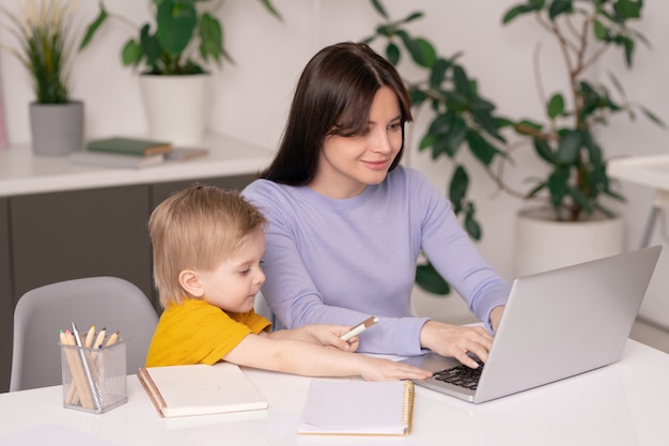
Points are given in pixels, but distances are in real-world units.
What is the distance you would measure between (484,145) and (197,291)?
2.27m

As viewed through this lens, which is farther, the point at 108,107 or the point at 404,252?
the point at 108,107

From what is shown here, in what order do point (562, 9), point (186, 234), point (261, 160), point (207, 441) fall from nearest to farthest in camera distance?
point (207, 441)
point (186, 234)
point (261, 160)
point (562, 9)

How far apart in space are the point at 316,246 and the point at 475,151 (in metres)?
1.85

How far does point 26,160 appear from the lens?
10.6 ft

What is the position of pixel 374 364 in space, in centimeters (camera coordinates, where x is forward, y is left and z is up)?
(179, -7, -24)

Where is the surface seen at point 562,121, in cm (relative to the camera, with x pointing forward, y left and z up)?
(464, -101, 45)

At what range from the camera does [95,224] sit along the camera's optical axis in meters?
3.14

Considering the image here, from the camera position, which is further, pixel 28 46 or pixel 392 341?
pixel 28 46

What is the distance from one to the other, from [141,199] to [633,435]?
76.1 inches

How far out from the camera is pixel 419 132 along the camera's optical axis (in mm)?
4301

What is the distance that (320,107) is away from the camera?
83.3 inches

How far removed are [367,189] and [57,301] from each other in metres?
0.70

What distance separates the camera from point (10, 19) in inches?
134

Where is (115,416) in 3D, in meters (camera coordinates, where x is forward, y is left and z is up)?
(1.63, 0.34, -0.30)

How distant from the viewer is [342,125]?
82.7 inches

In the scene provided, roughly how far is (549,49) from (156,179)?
2.08 m

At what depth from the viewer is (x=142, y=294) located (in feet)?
7.23

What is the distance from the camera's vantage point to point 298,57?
3945mm

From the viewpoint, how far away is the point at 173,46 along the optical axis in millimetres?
3248

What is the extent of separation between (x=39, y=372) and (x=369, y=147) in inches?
31.6

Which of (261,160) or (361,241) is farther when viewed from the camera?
(261,160)

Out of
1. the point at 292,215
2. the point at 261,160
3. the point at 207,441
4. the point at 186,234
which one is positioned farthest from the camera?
the point at 261,160
